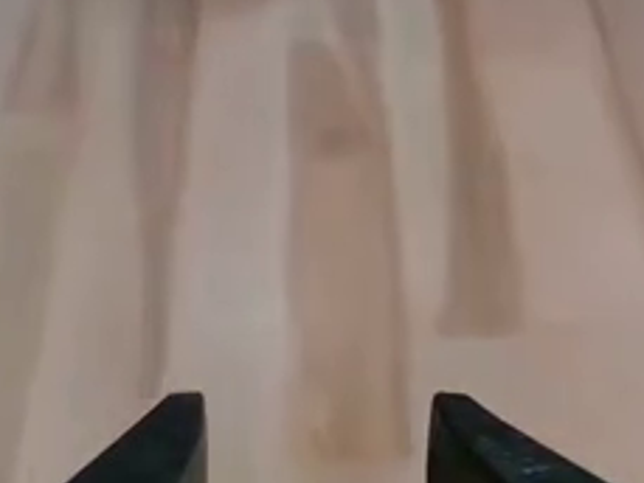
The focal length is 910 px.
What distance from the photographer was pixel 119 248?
1.177 feet

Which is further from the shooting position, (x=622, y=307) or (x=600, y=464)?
(x=622, y=307)

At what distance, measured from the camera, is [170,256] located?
0.356 metres

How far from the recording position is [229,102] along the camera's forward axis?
41.3 centimetres

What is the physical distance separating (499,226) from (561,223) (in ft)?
0.076

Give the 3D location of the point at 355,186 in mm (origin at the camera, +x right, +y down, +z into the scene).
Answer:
(13, -22, 376)

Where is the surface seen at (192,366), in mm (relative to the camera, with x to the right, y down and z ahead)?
(-46, 44, 322)

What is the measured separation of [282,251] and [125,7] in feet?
0.599

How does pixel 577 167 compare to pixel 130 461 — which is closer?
pixel 130 461

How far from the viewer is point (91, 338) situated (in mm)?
331

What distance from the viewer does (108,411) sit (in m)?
0.311

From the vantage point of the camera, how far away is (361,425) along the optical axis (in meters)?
0.305

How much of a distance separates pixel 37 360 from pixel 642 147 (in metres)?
0.252

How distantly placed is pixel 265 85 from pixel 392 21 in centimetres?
7.3

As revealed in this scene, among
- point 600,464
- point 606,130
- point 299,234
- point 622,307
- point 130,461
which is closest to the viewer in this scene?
point 130,461

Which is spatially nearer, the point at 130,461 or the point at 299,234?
the point at 130,461

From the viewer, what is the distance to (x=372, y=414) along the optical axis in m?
0.308

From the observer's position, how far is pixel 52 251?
359 mm

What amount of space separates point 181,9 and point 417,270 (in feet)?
0.651

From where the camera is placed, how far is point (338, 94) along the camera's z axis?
0.414 metres

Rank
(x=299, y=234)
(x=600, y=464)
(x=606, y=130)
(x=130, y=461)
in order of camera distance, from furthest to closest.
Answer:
(x=606, y=130) > (x=299, y=234) > (x=600, y=464) > (x=130, y=461)

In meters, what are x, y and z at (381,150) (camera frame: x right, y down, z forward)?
(0.024, -0.038, 0.389)

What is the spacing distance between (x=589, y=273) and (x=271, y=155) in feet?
0.446
